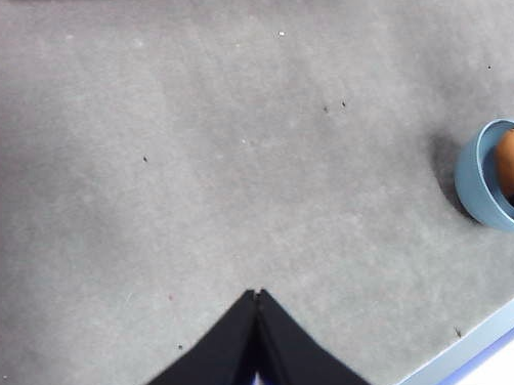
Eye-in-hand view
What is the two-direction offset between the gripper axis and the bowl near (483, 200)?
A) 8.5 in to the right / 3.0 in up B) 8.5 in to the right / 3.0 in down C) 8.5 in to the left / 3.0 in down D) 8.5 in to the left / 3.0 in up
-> B
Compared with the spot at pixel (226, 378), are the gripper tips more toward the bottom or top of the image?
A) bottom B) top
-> B
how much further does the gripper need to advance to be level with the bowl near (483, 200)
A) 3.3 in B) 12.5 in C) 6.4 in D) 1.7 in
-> B
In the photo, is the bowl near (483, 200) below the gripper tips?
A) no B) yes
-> A
